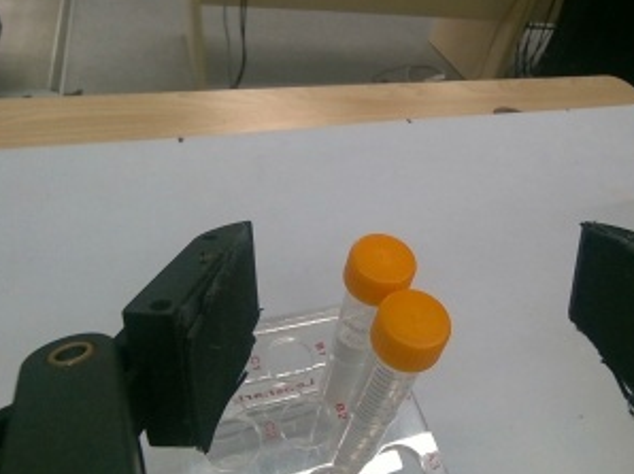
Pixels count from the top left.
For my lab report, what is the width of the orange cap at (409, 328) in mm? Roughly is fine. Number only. 20
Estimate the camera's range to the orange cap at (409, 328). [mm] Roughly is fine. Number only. 122
